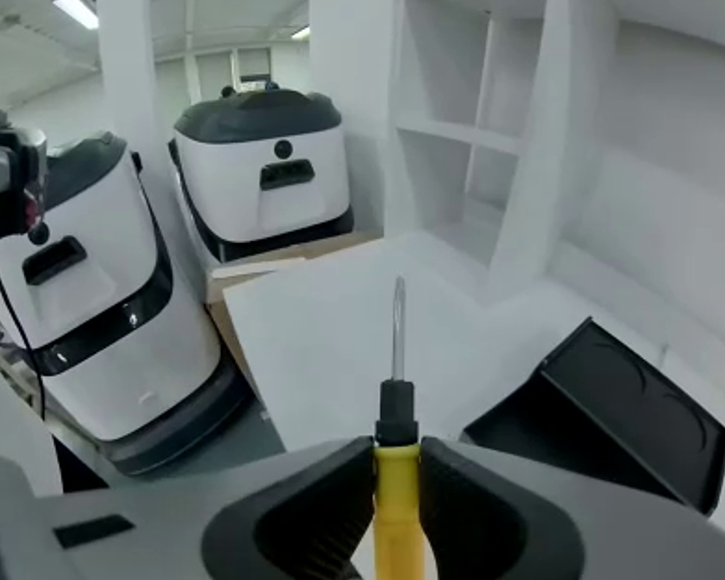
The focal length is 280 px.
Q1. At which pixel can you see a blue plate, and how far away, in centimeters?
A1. I don't see the blue plate anywhere in the frame.

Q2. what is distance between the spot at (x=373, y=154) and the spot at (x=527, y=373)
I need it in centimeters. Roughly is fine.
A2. I get 91 centimeters.

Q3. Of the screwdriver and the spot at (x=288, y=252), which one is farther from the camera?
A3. The spot at (x=288, y=252) is the farther one.

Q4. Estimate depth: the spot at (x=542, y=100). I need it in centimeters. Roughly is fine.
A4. 25 centimeters or so.

